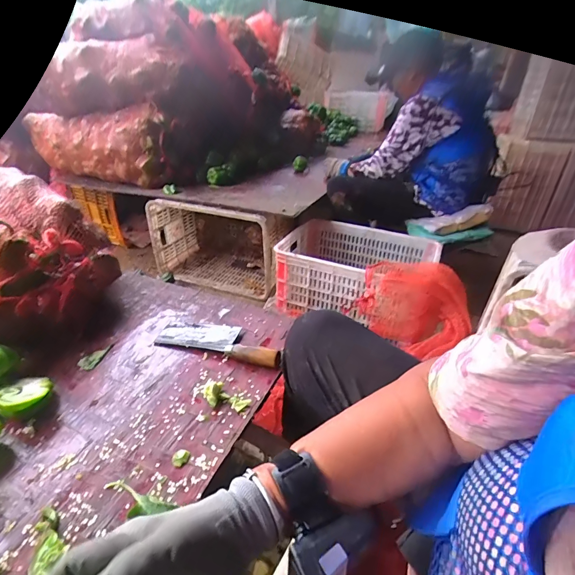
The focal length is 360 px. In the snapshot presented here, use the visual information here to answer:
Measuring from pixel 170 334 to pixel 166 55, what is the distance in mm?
1337

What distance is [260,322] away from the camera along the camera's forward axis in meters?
0.727

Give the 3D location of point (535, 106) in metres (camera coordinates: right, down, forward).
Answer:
(1.506, -1.101, 2.164)

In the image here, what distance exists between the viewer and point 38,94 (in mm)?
1413

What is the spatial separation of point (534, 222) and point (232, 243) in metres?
1.815

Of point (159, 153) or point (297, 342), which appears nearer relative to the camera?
point (297, 342)

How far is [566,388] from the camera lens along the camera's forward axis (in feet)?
0.679

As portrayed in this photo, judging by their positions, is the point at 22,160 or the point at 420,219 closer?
the point at 420,219

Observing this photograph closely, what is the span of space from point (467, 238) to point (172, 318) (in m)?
1.170

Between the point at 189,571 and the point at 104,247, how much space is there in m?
0.676

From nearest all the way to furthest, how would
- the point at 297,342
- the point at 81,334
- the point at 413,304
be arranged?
1. the point at 297,342
2. the point at 81,334
3. the point at 413,304

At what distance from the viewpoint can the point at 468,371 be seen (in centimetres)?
24.7

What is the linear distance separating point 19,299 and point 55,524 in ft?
1.242

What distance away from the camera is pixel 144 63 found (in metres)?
1.357

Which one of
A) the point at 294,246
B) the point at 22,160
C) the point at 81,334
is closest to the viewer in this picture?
the point at 81,334

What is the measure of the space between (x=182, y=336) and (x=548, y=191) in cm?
233.1

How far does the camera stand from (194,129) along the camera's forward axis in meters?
1.768

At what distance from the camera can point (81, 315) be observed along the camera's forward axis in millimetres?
633

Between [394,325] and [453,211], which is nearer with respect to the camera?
[394,325]

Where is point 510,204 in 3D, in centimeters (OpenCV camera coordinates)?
(130.6, -48.8, 208.5)

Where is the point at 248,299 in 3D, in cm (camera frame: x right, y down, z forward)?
(-15.3, 4.9, 139.3)

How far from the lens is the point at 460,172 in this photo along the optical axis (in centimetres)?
146.0

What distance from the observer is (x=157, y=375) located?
1.965ft
